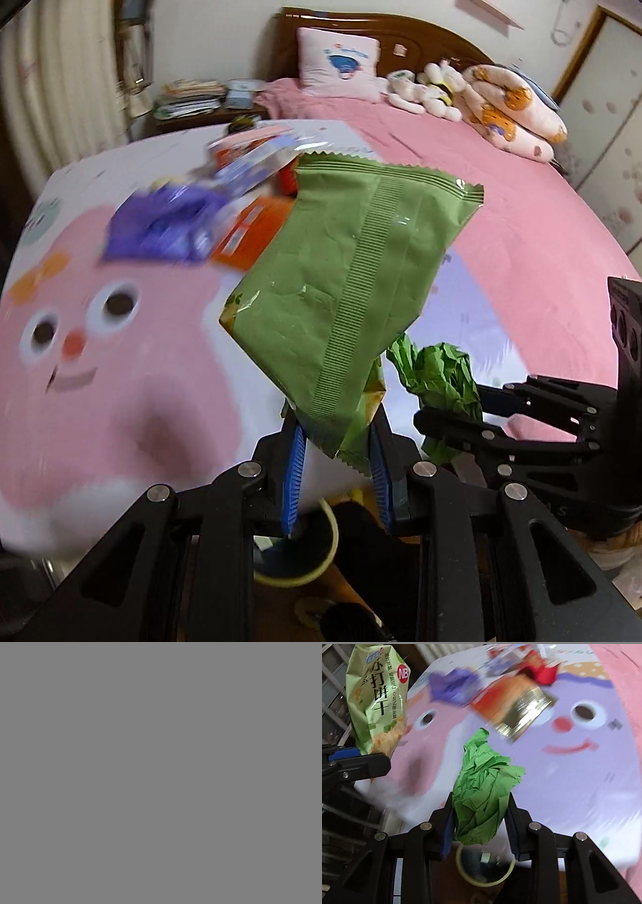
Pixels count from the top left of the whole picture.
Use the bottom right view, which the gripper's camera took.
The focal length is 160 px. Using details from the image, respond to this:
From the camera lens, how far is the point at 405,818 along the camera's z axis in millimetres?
241

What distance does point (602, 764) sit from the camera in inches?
6.71

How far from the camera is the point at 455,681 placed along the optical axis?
0.33 metres

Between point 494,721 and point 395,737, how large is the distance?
0.585 feet

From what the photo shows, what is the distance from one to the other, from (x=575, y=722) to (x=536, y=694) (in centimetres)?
8.8

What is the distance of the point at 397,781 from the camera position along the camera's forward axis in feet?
0.96

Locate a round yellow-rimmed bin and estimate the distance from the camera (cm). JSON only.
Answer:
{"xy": [485, 869], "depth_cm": 70.3}

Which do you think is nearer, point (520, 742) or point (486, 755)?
point (486, 755)

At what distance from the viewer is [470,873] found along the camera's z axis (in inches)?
23.97

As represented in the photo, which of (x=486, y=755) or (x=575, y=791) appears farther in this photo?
(x=575, y=791)

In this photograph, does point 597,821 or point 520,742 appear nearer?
point 597,821

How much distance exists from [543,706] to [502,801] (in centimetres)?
20.2

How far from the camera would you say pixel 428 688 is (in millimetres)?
439

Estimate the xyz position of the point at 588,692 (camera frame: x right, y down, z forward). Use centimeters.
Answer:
(19.4, -13.9, 20.7)

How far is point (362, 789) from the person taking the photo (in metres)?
0.34

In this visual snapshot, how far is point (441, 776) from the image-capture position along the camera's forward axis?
25.7 centimetres

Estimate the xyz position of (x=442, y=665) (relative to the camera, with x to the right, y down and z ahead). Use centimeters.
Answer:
(-16.4, -42.8, 51.1)

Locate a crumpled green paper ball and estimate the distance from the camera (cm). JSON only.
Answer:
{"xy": [482, 787], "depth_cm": 12.2}

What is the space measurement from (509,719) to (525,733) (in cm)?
4.2
